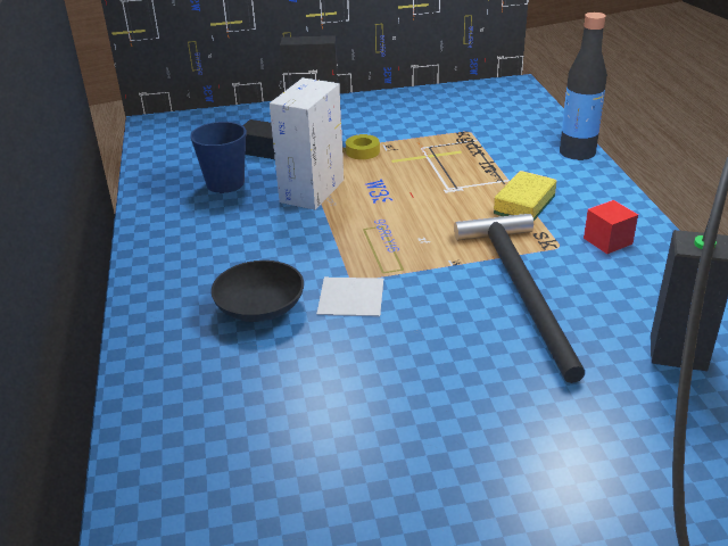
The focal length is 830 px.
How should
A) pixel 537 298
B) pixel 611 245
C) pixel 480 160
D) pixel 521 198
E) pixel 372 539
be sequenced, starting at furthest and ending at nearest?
pixel 480 160
pixel 521 198
pixel 611 245
pixel 537 298
pixel 372 539

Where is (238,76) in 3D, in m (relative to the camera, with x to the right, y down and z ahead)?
(-0.251, -0.391, 1.655)

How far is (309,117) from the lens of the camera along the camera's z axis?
1.19m

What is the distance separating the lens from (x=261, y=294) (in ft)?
3.58

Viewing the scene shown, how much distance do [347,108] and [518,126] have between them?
0.32 metres

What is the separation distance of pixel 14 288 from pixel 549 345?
606mm

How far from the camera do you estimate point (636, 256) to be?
1143mm

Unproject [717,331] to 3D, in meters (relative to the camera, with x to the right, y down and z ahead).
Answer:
(0.388, 0.064, 0.914)

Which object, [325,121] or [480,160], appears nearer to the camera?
[325,121]

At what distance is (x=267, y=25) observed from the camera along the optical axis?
5.279 ft

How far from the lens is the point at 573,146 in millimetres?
1366

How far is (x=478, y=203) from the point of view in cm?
127.3

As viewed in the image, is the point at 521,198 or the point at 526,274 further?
the point at 521,198

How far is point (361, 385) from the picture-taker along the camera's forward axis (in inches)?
37.33

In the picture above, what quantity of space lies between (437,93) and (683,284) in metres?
0.84

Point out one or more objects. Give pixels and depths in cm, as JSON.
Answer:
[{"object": "tile", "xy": [350, 297], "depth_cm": 108.2}, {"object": "hammer", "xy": [524, 284], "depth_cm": 105.6}, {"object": "cup", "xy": [221, 158], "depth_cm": 127.8}]

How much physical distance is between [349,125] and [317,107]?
0.32 meters

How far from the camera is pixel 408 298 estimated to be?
42.51 inches
